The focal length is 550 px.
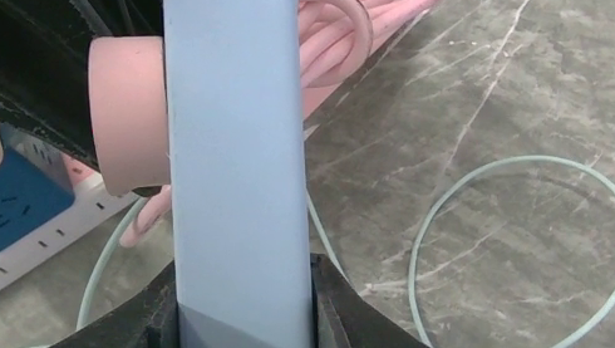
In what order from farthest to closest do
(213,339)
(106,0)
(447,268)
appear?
(447,268)
(106,0)
(213,339)

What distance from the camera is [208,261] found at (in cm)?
10.5

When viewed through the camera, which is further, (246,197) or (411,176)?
(411,176)

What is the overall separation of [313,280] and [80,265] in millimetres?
253

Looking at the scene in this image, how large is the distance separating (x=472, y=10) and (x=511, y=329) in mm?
205

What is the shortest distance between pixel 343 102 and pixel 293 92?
236 millimetres

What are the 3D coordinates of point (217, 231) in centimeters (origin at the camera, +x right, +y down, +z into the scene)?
(-1.8, 1.1, 10.5)

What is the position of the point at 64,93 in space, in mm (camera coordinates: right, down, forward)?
(-68, -22, 149)

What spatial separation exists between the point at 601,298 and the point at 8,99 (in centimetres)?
24.6

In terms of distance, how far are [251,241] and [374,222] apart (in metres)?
0.194

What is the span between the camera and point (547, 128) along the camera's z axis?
29.8 centimetres

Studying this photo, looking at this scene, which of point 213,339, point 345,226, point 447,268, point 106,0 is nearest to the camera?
point 213,339

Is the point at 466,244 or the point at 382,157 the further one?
the point at 382,157

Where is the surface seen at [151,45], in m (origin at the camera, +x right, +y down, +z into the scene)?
(-0.034, -0.027, 0.116)

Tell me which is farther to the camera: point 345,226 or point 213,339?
point 345,226

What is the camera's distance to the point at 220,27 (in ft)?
0.355

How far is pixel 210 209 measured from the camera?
106 mm

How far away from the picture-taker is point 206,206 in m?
0.106

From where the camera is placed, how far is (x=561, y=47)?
32.4cm

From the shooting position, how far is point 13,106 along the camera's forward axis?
136mm

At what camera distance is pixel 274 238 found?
0.348 feet

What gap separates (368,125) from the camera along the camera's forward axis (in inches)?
12.93

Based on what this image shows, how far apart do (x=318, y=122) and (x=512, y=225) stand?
129 mm
